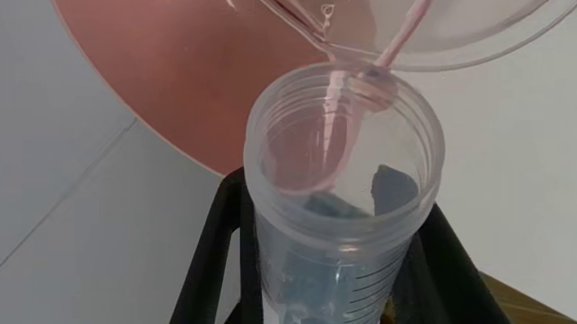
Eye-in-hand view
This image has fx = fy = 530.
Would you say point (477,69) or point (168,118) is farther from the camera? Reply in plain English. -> From the camera's viewpoint, the farther of point (477,69) and point (168,118) is point (168,118).
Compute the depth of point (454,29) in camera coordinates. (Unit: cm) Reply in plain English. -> Point (454,29) appears at a camera distance of 23.1cm.
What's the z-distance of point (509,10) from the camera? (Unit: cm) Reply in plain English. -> Point (509,10) appears at a camera distance of 21.0cm.
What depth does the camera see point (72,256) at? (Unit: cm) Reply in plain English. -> As far as I can tell, point (72,256) is 42.3cm from the camera.
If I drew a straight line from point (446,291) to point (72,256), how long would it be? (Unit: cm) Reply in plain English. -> The straight-line distance between point (446,291) and point (72,256) is 39.4cm.
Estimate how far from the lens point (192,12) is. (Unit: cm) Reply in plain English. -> In camera coordinates, point (192,12) has a depth of 27.2cm.
